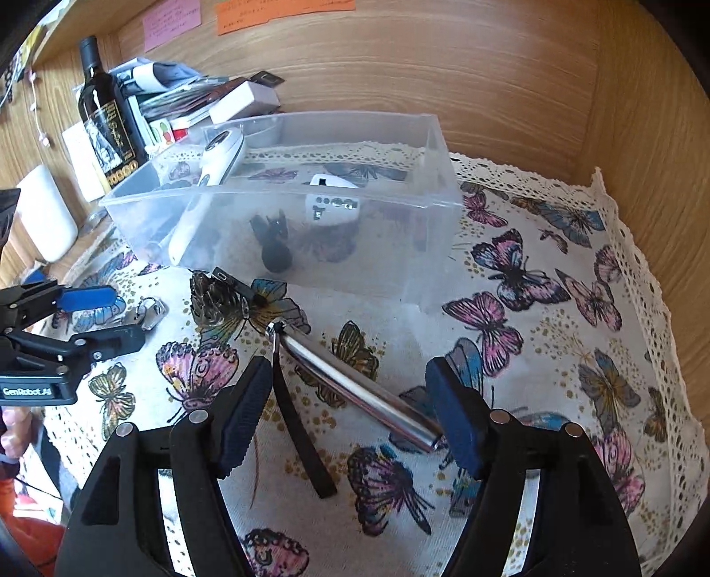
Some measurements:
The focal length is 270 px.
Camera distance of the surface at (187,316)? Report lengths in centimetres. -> 16.1
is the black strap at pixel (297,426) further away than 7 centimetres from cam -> Yes
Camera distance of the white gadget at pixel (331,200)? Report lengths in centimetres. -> 11.5
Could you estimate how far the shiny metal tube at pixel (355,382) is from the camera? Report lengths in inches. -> 4.8
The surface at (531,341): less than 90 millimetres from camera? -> No
